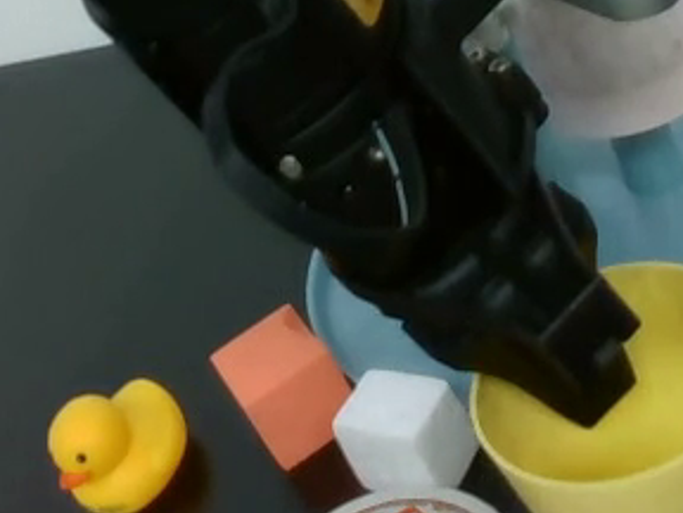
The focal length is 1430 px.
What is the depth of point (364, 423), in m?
0.415
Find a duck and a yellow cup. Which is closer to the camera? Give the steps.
Duck: at (112, 445), depth ~ 45.3 cm
Yellow cup: at (660, 502), depth ~ 31.3 cm
Comparison: 31.3 < 45.3
Closer to the camera: yellow cup
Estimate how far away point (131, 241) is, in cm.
59.7
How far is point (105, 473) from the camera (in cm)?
45.4
